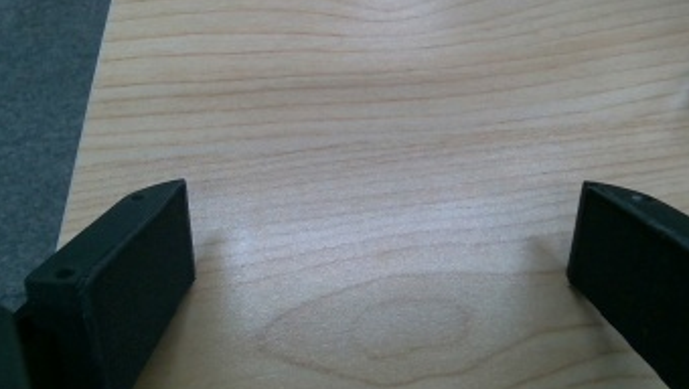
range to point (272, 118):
4.7 in
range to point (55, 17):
39.2 in
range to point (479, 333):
3.8 in
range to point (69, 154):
33.0 in
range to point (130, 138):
4.6 in
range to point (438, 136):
4.6 in
